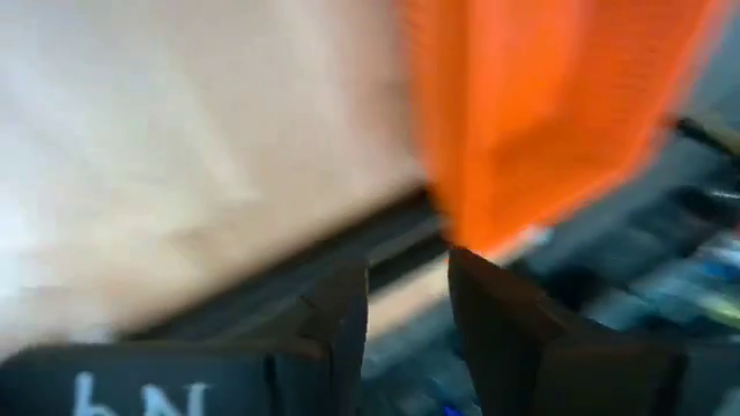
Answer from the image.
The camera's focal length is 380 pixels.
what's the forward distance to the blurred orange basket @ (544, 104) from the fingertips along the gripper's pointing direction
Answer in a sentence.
The forward offset of the blurred orange basket @ (544, 104) from the gripper's fingertips along the gripper's pointing direction is 11.7 centimeters.

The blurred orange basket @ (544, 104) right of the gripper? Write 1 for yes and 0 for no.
1

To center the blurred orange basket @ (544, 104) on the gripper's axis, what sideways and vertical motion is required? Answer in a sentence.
Aligning the claw with the blurred orange basket @ (544, 104) in the gripper's own frame takes 8.5 centimeters right and 3.7 centimeters up.

